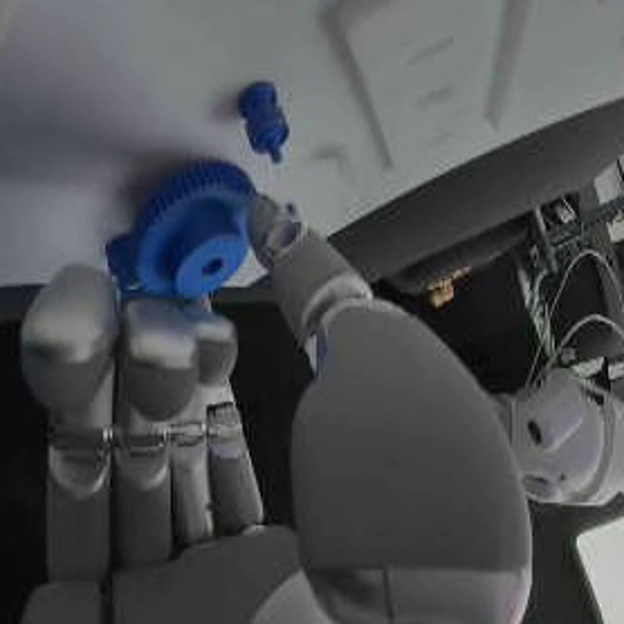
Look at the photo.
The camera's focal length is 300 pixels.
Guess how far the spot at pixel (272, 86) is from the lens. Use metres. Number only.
0.089

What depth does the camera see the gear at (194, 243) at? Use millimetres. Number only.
107

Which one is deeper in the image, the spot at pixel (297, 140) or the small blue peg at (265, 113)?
spot at pixel (297, 140)

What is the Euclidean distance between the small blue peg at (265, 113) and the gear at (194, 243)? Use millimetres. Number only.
47

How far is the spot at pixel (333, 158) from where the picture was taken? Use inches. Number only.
5.8

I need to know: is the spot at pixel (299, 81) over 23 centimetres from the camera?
Nope.

